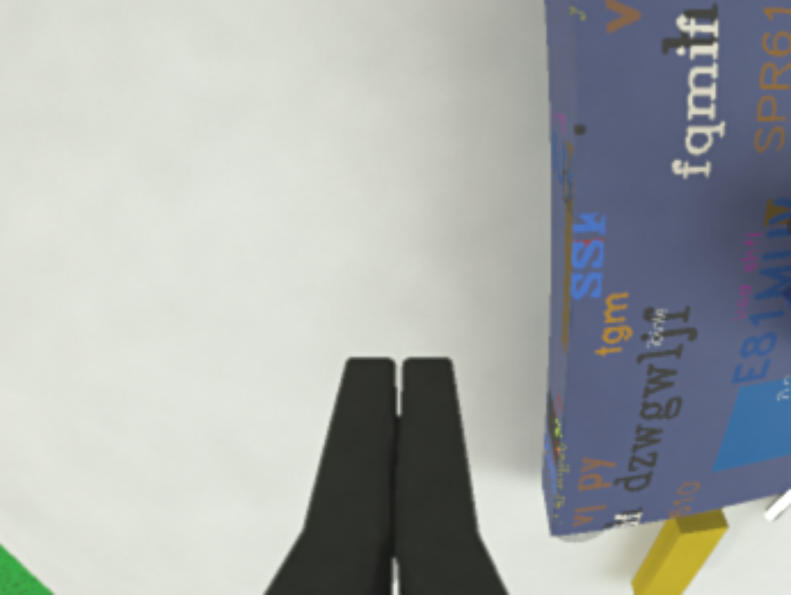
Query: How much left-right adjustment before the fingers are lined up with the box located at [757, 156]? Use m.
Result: Just about 0.083 meters to the right.
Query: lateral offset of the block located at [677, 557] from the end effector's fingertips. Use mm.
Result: Looks like 125 millimeters to the right.
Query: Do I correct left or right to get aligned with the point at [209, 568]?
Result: left
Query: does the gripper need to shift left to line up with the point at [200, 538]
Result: Yes
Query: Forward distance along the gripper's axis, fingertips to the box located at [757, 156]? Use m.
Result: Approximately 0.049 meters.
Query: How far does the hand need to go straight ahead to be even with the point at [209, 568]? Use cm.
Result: Approximately 7.4 centimeters.
